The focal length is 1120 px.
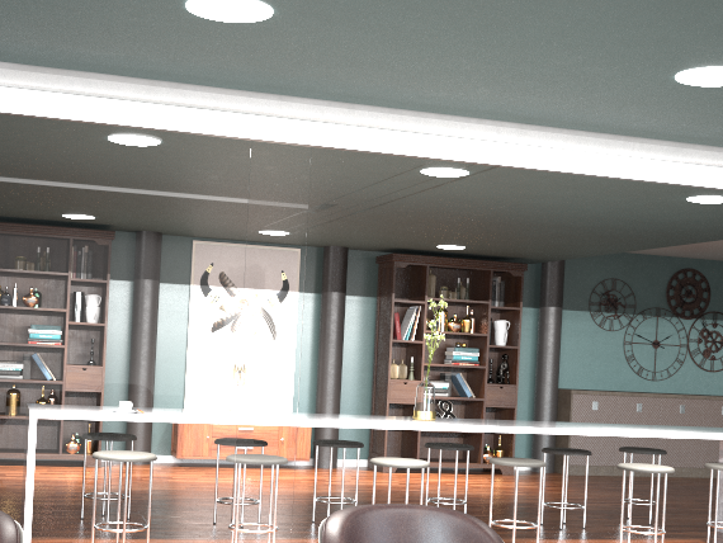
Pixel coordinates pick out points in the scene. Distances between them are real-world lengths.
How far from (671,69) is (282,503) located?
212 cm

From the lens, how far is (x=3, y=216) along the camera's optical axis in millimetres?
4044

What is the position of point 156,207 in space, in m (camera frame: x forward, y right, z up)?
(4.22, -0.77, 0.24)

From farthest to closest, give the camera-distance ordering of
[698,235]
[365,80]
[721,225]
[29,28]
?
[698,235], [721,225], [365,80], [29,28]

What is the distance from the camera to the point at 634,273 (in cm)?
1153

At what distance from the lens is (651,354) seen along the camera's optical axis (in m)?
11.5

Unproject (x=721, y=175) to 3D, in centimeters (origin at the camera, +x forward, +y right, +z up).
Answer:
(497, 156, 41)

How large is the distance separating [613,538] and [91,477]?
397 centimetres

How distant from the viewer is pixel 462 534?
7.79 ft

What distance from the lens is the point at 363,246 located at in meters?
10.2

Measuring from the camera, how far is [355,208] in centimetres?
753

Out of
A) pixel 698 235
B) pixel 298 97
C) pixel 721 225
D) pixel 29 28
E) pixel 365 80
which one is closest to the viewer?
pixel 29 28

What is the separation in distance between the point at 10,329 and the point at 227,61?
1.24m

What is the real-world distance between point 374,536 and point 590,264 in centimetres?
933

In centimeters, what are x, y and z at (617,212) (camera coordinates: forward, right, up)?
(708, 159, 36)

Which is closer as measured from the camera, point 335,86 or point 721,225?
point 335,86

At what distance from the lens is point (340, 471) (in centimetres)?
1000

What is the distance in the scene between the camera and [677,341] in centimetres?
1165

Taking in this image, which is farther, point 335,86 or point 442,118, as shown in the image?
point 442,118

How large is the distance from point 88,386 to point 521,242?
5635 millimetres

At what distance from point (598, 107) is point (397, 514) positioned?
7.48 feet

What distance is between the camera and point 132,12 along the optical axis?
3.29 metres

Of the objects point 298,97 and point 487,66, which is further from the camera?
point 298,97
